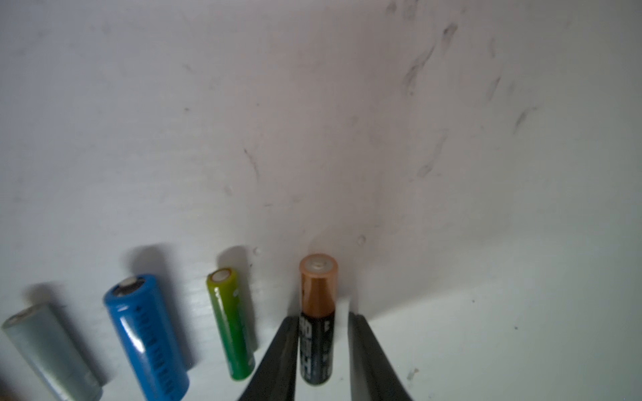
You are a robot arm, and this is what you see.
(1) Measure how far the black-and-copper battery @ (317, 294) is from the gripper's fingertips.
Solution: I'd put it at 3.0 cm.
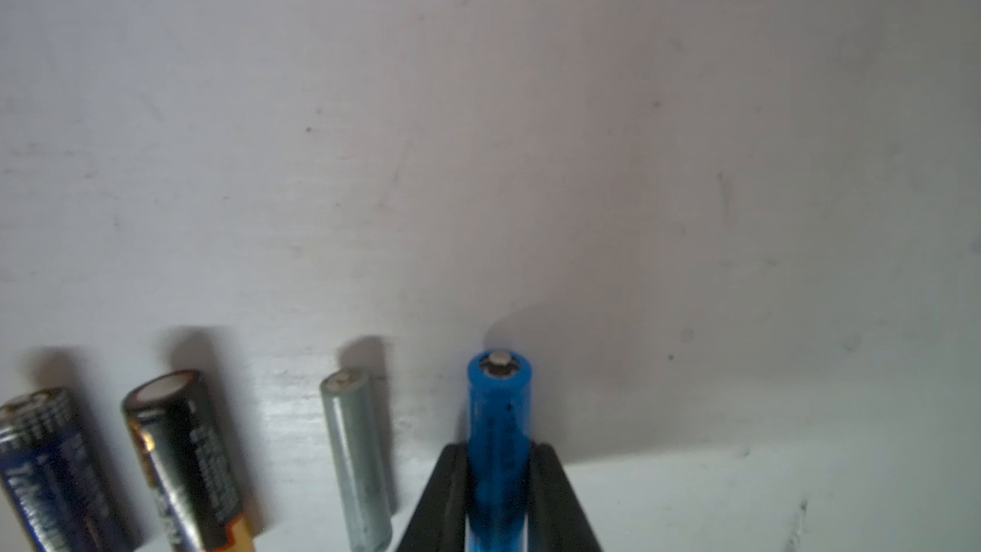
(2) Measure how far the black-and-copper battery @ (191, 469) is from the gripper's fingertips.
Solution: I'd put it at 6.5 cm.
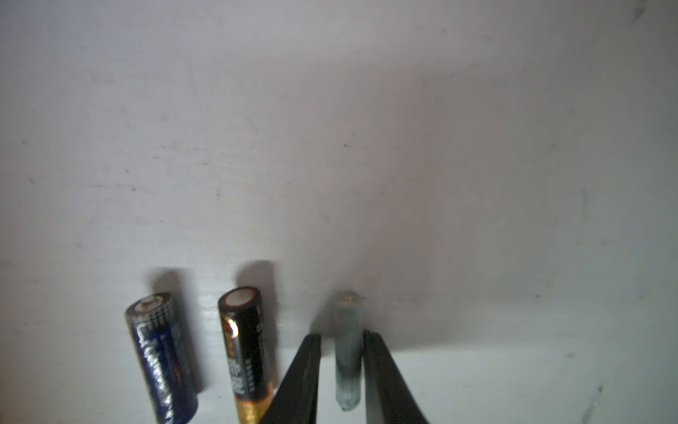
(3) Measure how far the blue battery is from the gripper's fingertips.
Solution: I'd put it at 6.3 cm.
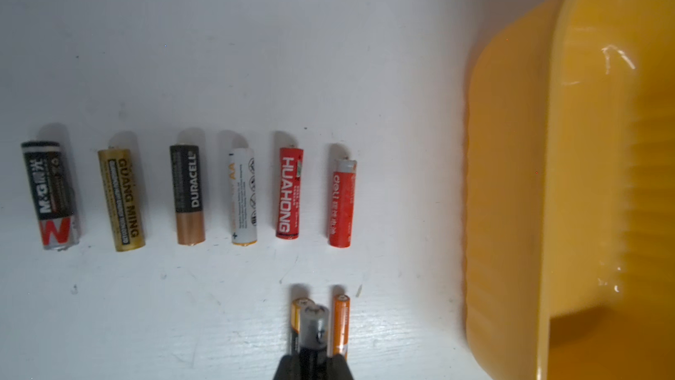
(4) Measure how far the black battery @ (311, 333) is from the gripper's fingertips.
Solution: I'd put it at 1.7 cm.
